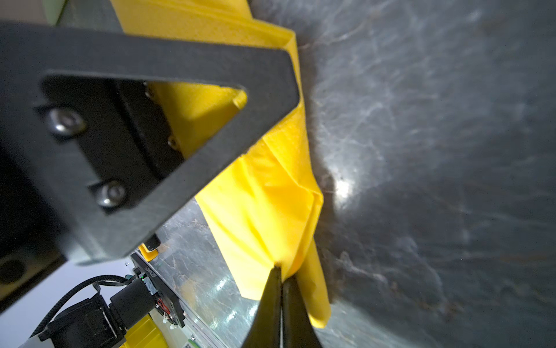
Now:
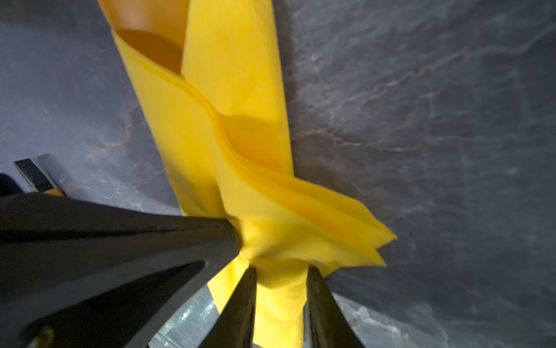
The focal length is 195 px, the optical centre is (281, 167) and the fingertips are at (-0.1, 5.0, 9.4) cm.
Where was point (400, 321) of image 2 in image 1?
[385, 265]
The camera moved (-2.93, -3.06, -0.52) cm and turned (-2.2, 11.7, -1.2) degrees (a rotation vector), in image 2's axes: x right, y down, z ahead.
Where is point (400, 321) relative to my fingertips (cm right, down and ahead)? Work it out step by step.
Same point in image 1: (385, 265)
Lens distortion: small
With the camera's turn undone = (385, 265) rotated by (2.2, -11.7, 1.2) degrees = (335, 250)
Disparity in y = 250 - 321 = -71 px
Pixels from centre = 250 - 167 = 83 px
Depth = (focal length * move down - pixels from centre * move ahead) / disparity = (195 * (-3.06) - 83 * (-0.52)) / (-71) = (-596.7 - (-43.16)) / (-71) = -553.54 / (-71) = 7.8 cm
Right of the camera: about 4.8 cm
Down from the camera: about 5.8 cm
Offset = (right, down, depth) - fingertips = (4.8, 5.8, 7.8) - (-0.1, 5.0, 9.4) = (4.9, 0.8, -1.6) cm
Would closing now pinch that exact spot? maybe
